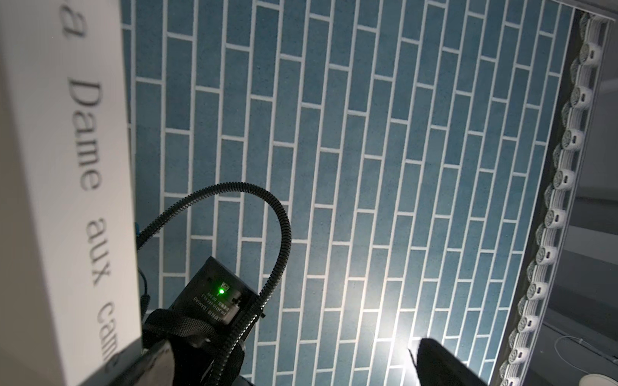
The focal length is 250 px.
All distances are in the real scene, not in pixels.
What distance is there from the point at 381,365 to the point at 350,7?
636 millimetres

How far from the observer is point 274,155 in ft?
1.383

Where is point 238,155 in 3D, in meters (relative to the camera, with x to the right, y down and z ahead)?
(-0.116, -0.054, 0.406)

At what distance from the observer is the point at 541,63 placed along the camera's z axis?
537 millimetres

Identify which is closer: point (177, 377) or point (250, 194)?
point (177, 377)

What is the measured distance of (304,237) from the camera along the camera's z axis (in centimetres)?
45.3

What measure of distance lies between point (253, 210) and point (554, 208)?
0.655m

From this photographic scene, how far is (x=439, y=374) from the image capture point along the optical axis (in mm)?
76

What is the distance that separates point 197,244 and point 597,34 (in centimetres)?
86.0

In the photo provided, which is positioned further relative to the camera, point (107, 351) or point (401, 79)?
point (401, 79)

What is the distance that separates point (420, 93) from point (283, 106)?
251 millimetres

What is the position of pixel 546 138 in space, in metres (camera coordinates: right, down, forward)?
(0.487, -0.105, 0.563)

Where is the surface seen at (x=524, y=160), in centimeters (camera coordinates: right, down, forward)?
(44.1, -6.1, 55.6)

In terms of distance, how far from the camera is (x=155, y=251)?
0.389 m

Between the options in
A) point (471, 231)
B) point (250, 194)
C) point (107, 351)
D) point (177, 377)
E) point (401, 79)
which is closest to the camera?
point (107, 351)

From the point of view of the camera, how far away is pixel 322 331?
0.486m

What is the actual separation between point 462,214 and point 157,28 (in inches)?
24.13

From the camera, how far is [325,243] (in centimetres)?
46.4

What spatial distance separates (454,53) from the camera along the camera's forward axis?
485 mm

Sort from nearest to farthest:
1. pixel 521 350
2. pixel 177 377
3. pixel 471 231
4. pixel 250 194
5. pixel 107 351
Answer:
1. pixel 107 351
2. pixel 177 377
3. pixel 250 194
4. pixel 471 231
5. pixel 521 350

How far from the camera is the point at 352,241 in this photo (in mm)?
477

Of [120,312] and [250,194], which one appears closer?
[120,312]

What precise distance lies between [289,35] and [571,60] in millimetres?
573
